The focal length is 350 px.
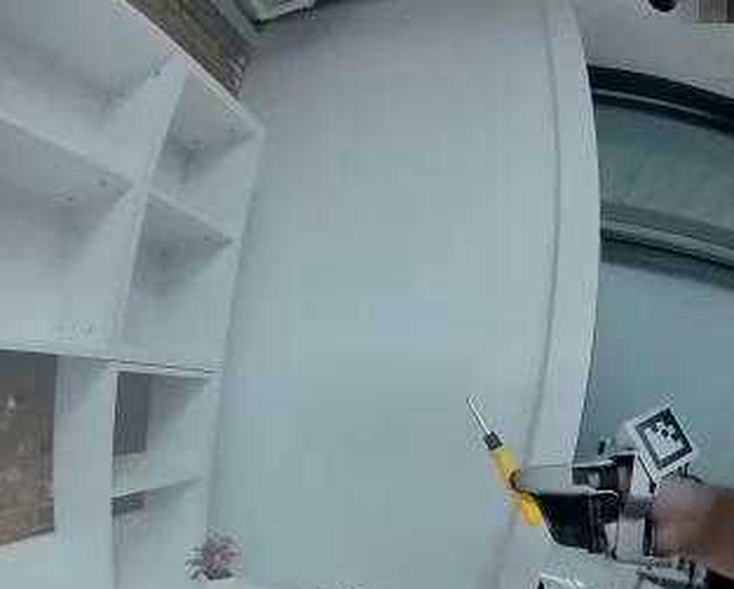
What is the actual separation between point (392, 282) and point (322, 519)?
0.664 metres

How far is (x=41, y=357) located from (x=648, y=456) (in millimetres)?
1128

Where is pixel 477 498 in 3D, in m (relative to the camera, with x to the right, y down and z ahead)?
(0.275, 0.465, 0.723)

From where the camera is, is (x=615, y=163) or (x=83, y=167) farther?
(x=615, y=163)

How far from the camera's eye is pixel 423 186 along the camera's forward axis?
100.5 centimetres

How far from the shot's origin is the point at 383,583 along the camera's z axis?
70.2cm

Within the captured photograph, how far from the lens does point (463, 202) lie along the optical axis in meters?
0.959

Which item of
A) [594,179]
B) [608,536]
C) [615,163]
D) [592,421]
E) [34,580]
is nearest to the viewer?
[608,536]

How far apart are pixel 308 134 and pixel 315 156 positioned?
0.335ft

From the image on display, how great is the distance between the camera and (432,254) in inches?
36.94

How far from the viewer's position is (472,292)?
88.2 cm

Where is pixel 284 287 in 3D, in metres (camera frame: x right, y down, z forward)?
(-0.238, -0.026, 1.040)

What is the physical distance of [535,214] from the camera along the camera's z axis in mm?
899

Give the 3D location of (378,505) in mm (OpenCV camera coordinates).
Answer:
(37, 522, 774)

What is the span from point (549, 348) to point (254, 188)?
1013 mm

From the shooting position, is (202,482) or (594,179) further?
(594,179)

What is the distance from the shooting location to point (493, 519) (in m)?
0.696

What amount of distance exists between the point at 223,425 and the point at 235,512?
27.7 cm

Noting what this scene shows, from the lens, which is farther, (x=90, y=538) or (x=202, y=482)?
(x=202, y=482)

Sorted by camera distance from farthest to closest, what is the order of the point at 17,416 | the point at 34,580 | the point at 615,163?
1. the point at 615,163
2. the point at 17,416
3. the point at 34,580

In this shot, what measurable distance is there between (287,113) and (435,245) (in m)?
0.752

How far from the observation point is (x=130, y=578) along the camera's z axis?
52.7cm

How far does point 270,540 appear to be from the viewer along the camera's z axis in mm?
818
